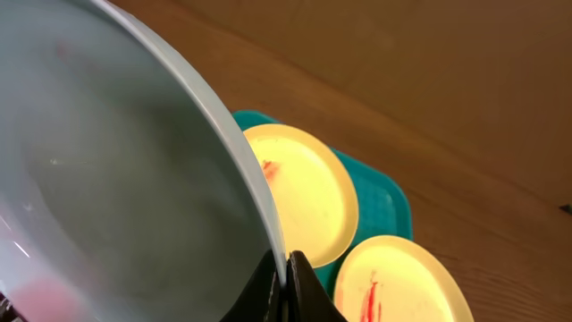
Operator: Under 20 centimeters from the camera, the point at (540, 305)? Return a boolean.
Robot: False
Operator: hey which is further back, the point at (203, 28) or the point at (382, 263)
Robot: The point at (203, 28)
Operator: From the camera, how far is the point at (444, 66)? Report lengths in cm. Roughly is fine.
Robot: About 48 centimeters
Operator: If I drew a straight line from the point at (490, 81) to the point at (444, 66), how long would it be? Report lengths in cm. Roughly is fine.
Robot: About 9 centimeters
